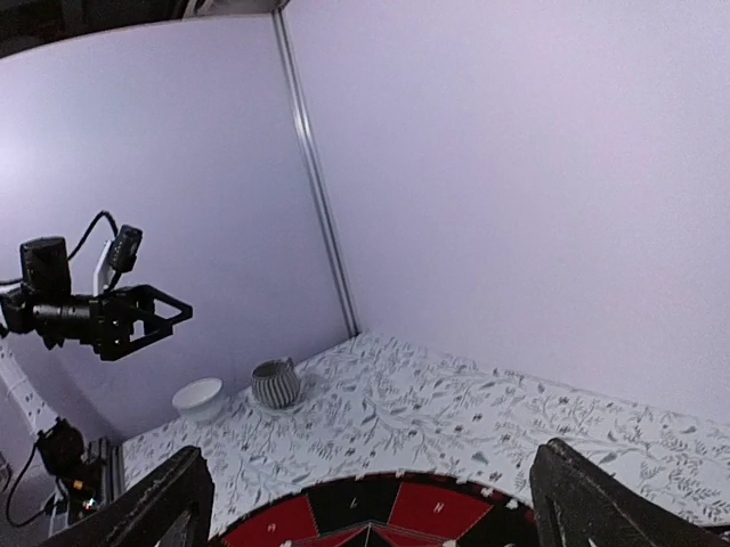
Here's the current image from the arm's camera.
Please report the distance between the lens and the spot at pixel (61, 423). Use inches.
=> 20.0 in
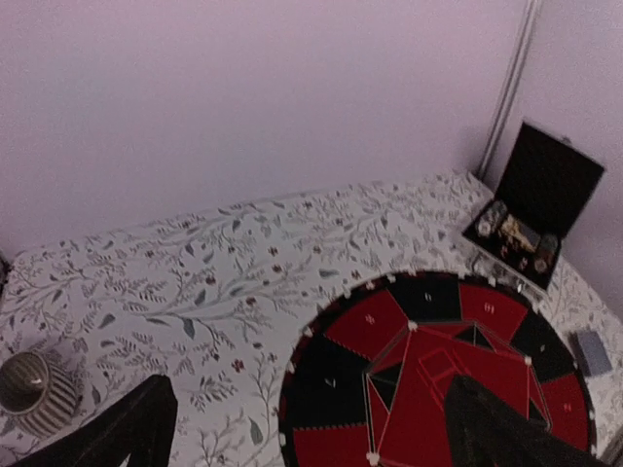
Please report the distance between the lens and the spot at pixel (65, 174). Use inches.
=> 17.7 in
